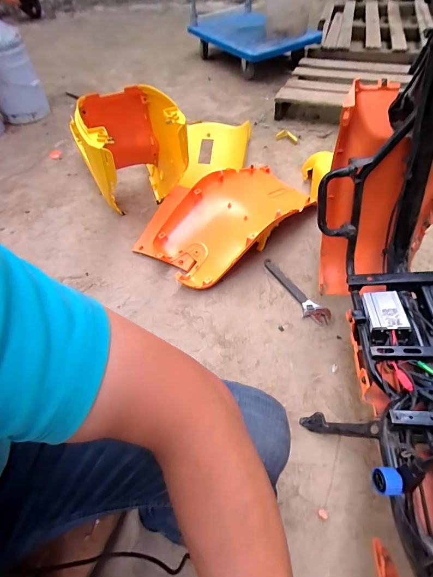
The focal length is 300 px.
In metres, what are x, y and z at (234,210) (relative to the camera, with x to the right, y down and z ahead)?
(0.061, -0.265, 1.040)

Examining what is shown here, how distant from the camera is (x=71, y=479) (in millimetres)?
327

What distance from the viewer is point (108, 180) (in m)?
0.851

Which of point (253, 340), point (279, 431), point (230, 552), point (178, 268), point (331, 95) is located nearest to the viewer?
point (230, 552)

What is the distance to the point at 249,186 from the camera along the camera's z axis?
1.119 m

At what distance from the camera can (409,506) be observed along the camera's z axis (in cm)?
42.7

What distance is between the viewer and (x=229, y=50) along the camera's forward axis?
6.512 feet

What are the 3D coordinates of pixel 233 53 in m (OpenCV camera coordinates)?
(0.111, -1.518, 1.969)

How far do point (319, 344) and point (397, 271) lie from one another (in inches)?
10.89

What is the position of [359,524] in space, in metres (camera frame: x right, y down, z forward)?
(0.283, 0.466, 0.601)

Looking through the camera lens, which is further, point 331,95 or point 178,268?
point 331,95

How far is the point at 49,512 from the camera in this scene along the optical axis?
330 millimetres

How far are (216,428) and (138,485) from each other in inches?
6.10

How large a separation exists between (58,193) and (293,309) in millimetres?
1139

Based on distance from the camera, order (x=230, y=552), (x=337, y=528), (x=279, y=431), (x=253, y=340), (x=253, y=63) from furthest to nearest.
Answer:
(x=253, y=63), (x=253, y=340), (x=337, y=528), (x=279, y=431), (x=230, y=552)

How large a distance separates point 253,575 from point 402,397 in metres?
0.454

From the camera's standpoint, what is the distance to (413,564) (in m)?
0.345

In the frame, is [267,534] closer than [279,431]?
Yes

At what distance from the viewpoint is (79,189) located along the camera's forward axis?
1.349 m

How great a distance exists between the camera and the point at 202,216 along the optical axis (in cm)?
103.5

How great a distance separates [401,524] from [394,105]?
2.278ft

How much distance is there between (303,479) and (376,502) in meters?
0.147
